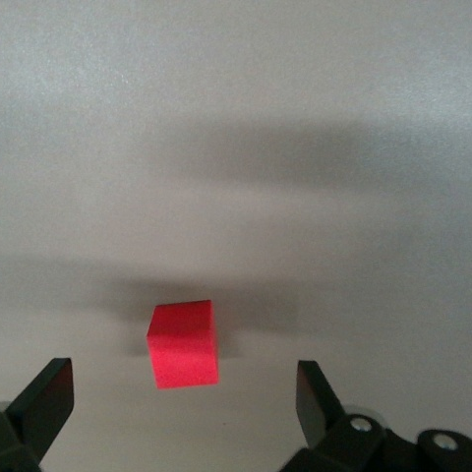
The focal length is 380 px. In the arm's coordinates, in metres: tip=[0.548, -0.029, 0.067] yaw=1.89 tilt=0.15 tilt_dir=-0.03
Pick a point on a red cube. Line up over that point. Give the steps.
Red cube: at (181, 333)
Spot straight below the gripper: (191, 353)
Error right in the image ≈ -0.005 m
Error up in the image ≈ 0.009 m
Image right, in the arm's axes = (cos(yaw), sin(yaw)) = (cos(1.89), sin(1.89)) = (-0.314, 0.949)
Image up, in the arm's axes = (-sin(yaw), cos(yaw)) = (-0.949, -0.314)
Move = error right × image right + error up × image up = -0.005 × (-0.314, 0.949) + 0.009 × (-0.949, -0.314) = (-0.007, -0.008) m
Goal = tip + move = (0.548, -0.029) + (-0.007, -0.008) = (0.541, -0.037) m
Length of the move = √((-0.007)² + (-0.008)²) = 0.011 m
Lined up already (within 0.02 m)? 0.011 < 0.02, so yes
